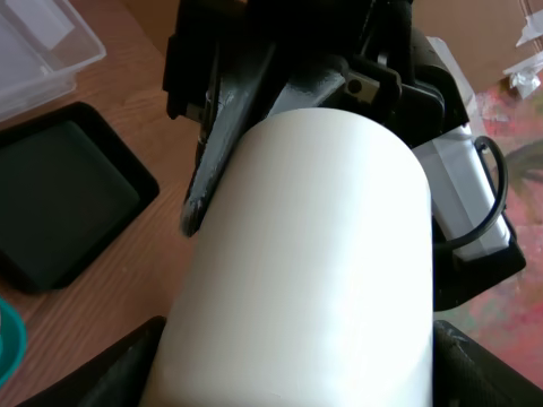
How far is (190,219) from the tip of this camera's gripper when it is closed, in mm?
44

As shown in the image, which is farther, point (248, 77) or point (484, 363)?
point (248, 77)

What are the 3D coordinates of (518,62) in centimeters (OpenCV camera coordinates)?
(60.0, -34.2, 84.3)

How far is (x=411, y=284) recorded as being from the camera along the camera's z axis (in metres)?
0.084

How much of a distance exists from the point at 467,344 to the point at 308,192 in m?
0.048

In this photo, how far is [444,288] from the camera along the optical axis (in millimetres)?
379

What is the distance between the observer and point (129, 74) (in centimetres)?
78.5

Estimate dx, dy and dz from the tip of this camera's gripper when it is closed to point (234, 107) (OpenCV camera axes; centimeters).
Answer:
(-1.8, -6.5, 2.7)

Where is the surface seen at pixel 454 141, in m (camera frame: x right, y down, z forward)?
(0.140, -0.047, 0.270)

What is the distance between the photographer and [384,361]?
2.73 inches

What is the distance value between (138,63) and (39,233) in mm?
488

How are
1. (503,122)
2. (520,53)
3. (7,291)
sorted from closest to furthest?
(7,291), (520,53), (503,122)

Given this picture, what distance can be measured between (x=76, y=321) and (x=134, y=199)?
8.88 inches

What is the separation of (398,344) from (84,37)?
648 millimetres

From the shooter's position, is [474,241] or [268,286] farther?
[474,241]

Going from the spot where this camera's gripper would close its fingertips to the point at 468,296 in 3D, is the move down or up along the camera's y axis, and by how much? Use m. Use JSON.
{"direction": "down", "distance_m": 0.066}

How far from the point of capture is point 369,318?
73 mm

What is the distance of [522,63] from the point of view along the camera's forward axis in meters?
0.843

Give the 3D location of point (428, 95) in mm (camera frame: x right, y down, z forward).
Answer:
(96, -66, 217)

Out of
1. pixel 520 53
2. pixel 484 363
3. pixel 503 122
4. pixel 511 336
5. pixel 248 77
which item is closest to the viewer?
pixel 484 363

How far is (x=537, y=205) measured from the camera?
982 millimetres

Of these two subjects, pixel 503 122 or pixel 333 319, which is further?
pixel 503 122

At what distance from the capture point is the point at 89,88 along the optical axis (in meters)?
0.671

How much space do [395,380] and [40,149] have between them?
59.4 centimetres

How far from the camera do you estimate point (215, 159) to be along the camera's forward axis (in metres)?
0.112

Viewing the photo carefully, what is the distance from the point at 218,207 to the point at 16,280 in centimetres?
43.9

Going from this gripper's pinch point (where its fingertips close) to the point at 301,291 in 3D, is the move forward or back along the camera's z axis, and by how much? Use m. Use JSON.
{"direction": "back", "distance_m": 0.022}
